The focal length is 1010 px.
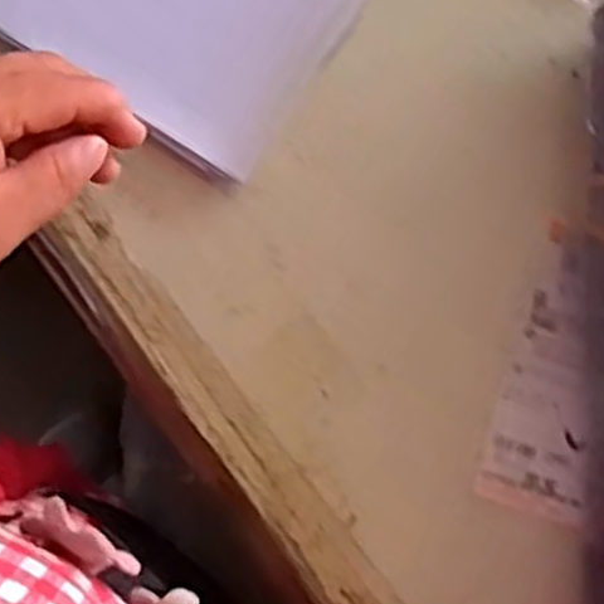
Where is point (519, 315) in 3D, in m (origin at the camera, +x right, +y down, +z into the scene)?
(0.098, 0.005, 0.465)

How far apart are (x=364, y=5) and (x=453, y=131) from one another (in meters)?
0.073

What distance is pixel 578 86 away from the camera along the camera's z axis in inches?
18.89

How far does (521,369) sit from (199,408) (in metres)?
0.145

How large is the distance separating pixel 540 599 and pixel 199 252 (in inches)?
8.25

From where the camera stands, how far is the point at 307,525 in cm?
44.9

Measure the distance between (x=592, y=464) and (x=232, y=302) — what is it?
0.167m

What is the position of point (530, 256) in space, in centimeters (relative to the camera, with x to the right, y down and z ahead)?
(10.4, -2.2, 46.9)

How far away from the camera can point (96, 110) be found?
35.9cm

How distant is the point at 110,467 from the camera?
3.881ft

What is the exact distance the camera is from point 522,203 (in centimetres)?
47.2

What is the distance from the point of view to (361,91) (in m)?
0.469

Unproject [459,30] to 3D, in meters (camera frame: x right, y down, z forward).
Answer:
(0.076, -0.130, 0.479)

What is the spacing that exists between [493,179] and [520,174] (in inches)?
0.49

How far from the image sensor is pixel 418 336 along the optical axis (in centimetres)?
46.3

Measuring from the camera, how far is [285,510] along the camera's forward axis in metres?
0.450

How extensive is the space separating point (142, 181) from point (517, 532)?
0.745 ft

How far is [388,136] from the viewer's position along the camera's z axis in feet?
1.542
